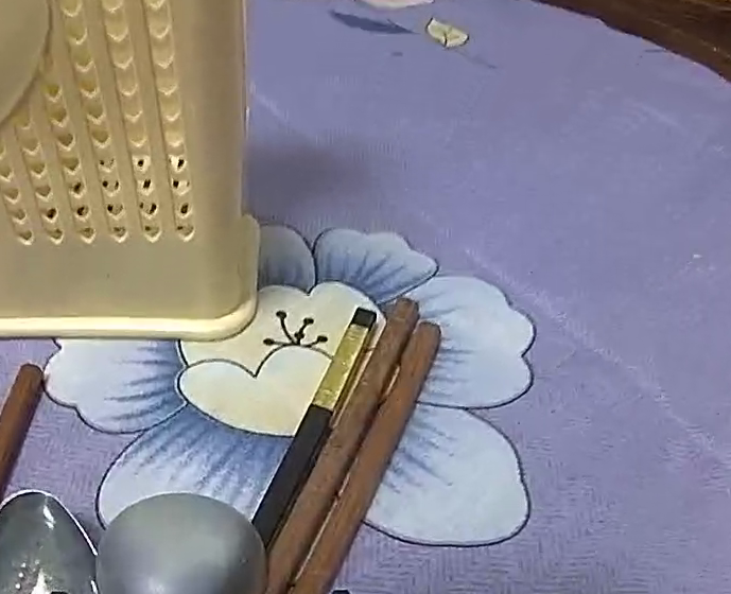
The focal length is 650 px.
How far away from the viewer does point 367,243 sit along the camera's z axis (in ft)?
0.75

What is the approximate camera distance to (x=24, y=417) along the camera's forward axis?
155 mm

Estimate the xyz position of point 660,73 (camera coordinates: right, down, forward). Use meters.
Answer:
(0.225, -0.172, 0.432)

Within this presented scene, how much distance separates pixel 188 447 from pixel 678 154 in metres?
0.30

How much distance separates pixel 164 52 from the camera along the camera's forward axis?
0.426 feet

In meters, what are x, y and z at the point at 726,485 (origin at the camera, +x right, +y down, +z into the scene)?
(0.109, 0.046, 0.166)

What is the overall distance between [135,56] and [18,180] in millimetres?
47

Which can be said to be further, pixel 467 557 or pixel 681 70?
pixel 681 70

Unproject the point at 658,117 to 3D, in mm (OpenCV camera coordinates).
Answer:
(181, -115, 360)

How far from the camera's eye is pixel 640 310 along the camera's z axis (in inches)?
8.62

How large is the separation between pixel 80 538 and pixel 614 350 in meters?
0.17

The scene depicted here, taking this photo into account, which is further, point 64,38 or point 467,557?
point 467,557

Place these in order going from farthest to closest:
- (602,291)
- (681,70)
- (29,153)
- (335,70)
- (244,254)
(681,70)
(335,70)
(602,291)
(244,254)
(29,153)

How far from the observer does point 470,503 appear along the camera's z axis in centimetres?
15.6

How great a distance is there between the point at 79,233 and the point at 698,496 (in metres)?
0.18

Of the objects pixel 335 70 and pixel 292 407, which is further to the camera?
pixel 335 70

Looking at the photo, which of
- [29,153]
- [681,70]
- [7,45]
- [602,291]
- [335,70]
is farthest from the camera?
[681,70]

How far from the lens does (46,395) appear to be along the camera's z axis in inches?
6.52

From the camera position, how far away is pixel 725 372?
0.658ft

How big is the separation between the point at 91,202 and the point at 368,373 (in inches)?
3.39

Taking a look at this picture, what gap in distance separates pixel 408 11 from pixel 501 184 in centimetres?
24.4

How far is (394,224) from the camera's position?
24.0 centimetres

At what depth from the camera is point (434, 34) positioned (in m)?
0.41
